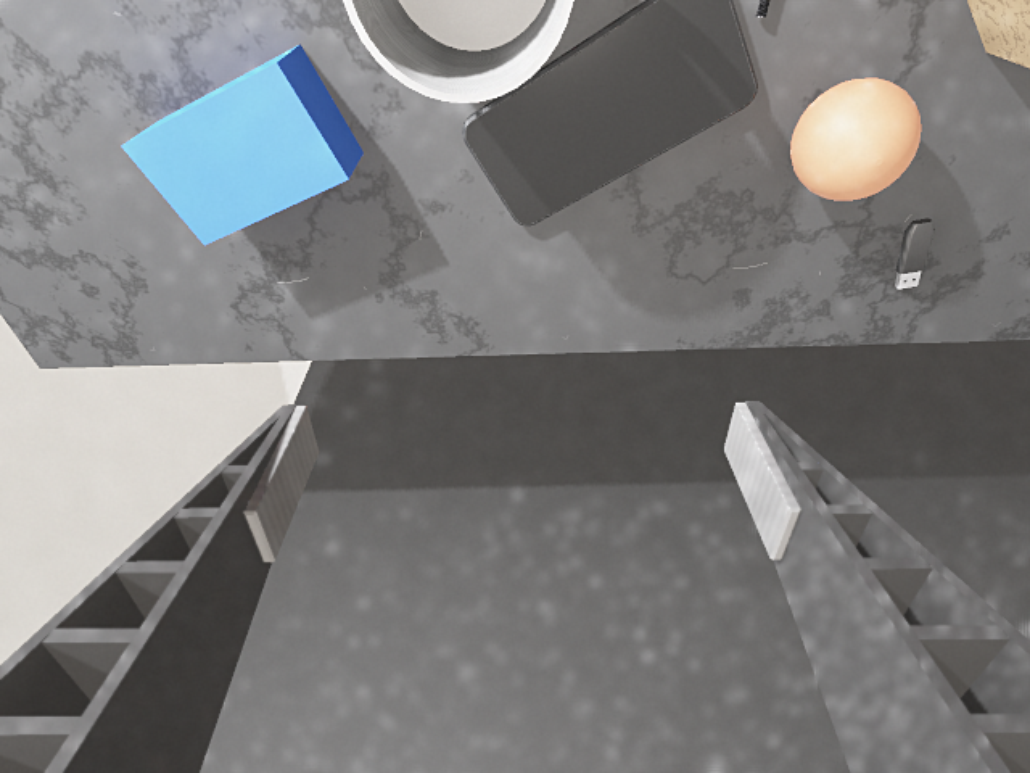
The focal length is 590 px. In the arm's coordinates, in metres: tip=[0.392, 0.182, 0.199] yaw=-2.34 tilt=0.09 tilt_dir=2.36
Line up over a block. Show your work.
Block: at (248, 148)
Going straight down, the gripper lands at: (518, 110)
Error right in the picture ≈ -0.132 m
Error up in the picture ≈ -0.008 m
Picture right, in the arm's axes = (cos(yaw), sin(yaw)) = (cos(-2.34), sin(-2.34)) = (-0.696, -0.718)
Picture up, in the arm's axes = (-sin(yaw), cos(yaw)) = (0.718, -0.696)
Move = error right · picture right + error up · picture up = -0.132 · (-0.696, -0.718) + (-0.008) · (0.718, -0.696) = (0.086, 0.100) m
Target = tip + move = (0.392, 0.182) + (0.086, 0.100) = (0.478, 0.282) m
Length of the move = √(0.086² + 0.100²) = 0.132 m
Lined up before moving (within 0.02 m)? 0.132 ≥ 0.02, so no
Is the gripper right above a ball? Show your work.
Ball: at (855, 139)
Going straight down, the gripper lands at: (518, 110)
Error right in the picture ≈ 0.156 m
Error up in the picture ≈ -0.002 m
Picture right, in the arm's axes = (cos(yaw), sin(yaw)) = (cos(-2.34), sin(-2.34)) = (-0.696, -0.718)
Picture up, in the arm's axes = (-sin(yaw), cos(yaw)) = (0.718, -0.696)
Move = error right · picture right + error up · picture up = 0.156 · (-0.696, -0.718) + (-0.002) · (0.718, -0.696) = (-0.110, -0.111) m
Target = tip + move = (0.392, 0.182) + (-0.110, -0.111) = (0.282, 0.071) m
Length of the move = √((-0.110)² + (-0.111)²) = 0.156 m
Lined up (within 0.02 m)? 0.156 ≥ 0.02, so no
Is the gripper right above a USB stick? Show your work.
USB stick: at (914, 253)
Going straight down, the gripper lands at: (518, 110)
Error right in the picture ≈ 0.242 m
Error up in the picture ≈ -0.085 m
Picture right, in the arm's axes = (cos(yaw), sin(yaw)) = (cos(-2.34), sin(-2.34)) = (-0.696, -0.718)
Picture up, in the arm's axes = (-sin(yaw), cos(yaw)) = (0.718, -0.696)
Move = error right · picture right + error up · picture up = 0.242 · (-0.696, -0.718) + (-0.085) · (0.718, -0.696) = (-0.229, -0.115) m
Target = tip + move = (0.392, 0.182) + (-0.229, -0.115) = (0.163, 0.067) m
Length of the move = √((-0.229)² + (-0.115)²) = 0.256 m
Lined up (within 0.02 m)? 0.256 ≥ 0.02, so no
